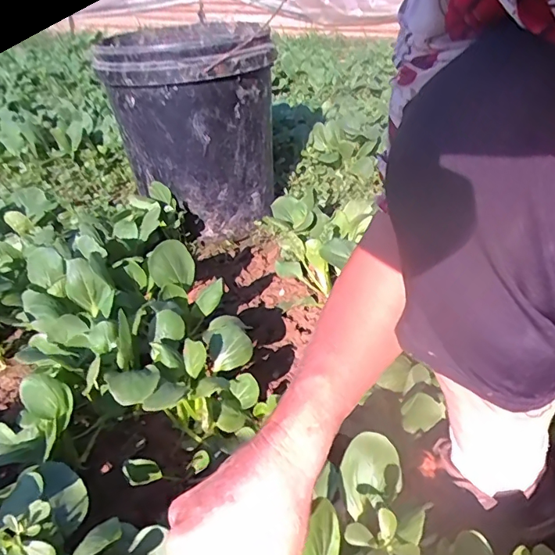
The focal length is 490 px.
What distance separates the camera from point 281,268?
2.844 ft

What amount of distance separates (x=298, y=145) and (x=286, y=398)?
1097 millimetres

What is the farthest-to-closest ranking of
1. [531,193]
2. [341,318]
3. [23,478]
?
1. [23,478]
2. [341,318]
3. [531,193]

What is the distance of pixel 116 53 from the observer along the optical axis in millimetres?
907

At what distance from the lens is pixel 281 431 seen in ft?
0.950

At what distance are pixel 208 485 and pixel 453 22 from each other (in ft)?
0.907

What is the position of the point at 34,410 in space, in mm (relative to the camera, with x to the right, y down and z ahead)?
(-248, 136, 495)

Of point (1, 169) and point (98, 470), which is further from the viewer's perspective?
point (1, 169)

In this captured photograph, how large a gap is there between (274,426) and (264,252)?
27.67 inches

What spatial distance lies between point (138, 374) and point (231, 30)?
0.889m

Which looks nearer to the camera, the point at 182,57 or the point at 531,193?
the point at 531,193

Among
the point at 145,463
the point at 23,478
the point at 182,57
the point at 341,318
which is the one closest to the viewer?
the point at 341,318

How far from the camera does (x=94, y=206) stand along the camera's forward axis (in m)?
1.031

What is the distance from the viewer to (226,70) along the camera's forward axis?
2.776 ft

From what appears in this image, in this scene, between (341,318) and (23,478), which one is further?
(23,478)

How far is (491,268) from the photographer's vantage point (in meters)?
0.208

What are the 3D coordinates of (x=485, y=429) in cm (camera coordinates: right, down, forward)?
(16.7, 12.2, 39.1)

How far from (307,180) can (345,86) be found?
1.023 meters

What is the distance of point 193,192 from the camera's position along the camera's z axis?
3.149 feet

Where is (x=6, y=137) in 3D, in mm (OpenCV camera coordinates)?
(-749, -388, 1342)

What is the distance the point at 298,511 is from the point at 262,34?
83.9 centimetres

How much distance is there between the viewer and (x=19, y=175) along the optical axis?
125.9 cm

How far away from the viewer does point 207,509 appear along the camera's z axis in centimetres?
26.9
